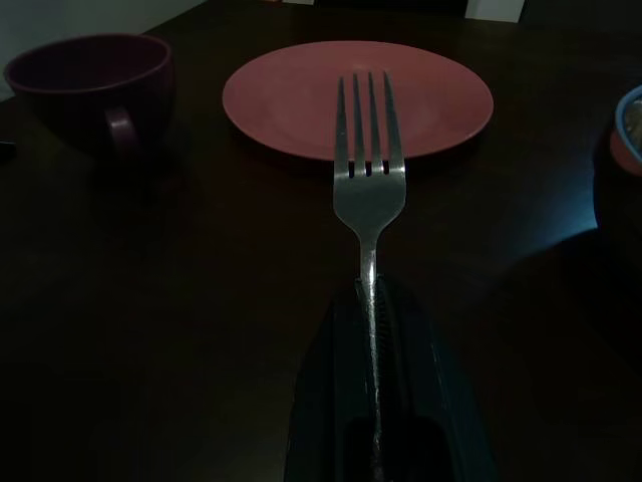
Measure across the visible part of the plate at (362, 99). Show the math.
Real size ≈ 21.0 cm
Endpoints: (224, 104), (490, 95)
Apparent size = sqrt((490 - 224)^2 + (104 - 95)^2) = 266 px
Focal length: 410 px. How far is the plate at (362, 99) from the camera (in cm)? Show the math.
Depth = focal length * real size / apparent size = 410 * 21.0 / 266 = 32.4 cm
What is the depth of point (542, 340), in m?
0.178
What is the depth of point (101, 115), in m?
0.225
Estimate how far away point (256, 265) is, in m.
0.211
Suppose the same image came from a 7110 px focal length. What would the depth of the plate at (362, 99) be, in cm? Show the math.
Depth = focal length * real size / apparent size = 7110 * 21.0 / 266 = 561.3 cm
